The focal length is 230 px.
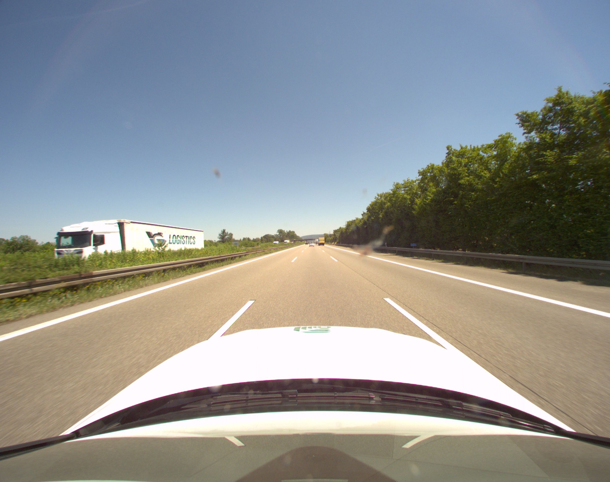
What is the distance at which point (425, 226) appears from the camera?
25118 millimetres

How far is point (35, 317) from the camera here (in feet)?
16.2

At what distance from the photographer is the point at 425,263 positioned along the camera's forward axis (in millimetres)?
15262

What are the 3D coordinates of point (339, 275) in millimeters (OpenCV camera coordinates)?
(1327, 1590, 10165)

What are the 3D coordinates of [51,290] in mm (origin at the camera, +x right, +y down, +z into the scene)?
(-6651, 1285, 5883)

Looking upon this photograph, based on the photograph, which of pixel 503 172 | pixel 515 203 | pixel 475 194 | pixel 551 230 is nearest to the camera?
pixel 551 230

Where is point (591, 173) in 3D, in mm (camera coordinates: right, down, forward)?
(12554, -2904, 10166)

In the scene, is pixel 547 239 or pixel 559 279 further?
pixel 547 239

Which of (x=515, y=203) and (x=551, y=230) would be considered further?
(x=515, y=203)

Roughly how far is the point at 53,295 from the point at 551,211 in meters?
19.9

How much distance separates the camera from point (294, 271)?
12.0 meters

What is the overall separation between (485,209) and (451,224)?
4094mm

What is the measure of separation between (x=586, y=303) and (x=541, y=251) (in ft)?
30.6

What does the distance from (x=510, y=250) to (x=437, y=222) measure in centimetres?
918

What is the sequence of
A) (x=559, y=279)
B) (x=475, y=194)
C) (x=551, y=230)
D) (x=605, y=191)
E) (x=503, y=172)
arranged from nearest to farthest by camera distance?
1. (x=559, y=279)
2. (x=605, y=191)
3. (x=551, y=230)
4. (x=503, y=172)
5. (x=475, y=194)

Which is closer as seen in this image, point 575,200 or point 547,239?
point 575,200

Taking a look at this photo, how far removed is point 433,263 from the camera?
592 inches

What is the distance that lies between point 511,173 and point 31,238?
169 feet

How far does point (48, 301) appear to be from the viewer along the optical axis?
18.2 ft

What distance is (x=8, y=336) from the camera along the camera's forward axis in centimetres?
388

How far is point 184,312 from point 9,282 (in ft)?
12.8

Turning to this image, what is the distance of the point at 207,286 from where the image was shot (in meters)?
8.17

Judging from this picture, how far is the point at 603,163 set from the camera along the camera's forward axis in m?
9.31
